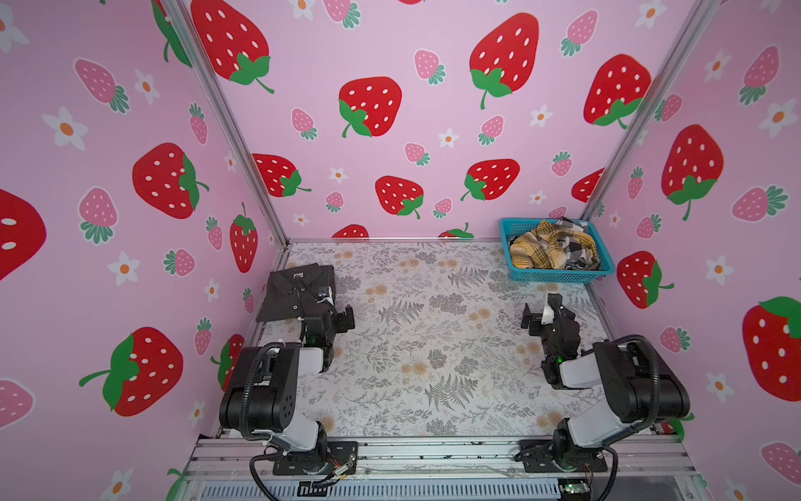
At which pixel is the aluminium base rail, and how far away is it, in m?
(648, 467), 0.744 m
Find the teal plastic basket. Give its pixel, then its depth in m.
(521, 275), 1.055 m
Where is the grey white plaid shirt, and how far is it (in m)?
(578, 256), 1.015 m
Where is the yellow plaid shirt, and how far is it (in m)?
(539, 248), 1.056 m
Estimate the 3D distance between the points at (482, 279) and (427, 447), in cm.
57.8
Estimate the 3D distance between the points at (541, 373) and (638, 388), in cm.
43.8
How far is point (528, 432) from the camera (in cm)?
79.5
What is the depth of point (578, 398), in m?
0.847
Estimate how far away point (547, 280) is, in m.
1.083
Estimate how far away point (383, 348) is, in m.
0.942
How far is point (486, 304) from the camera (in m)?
1.043
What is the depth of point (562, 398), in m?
0.848
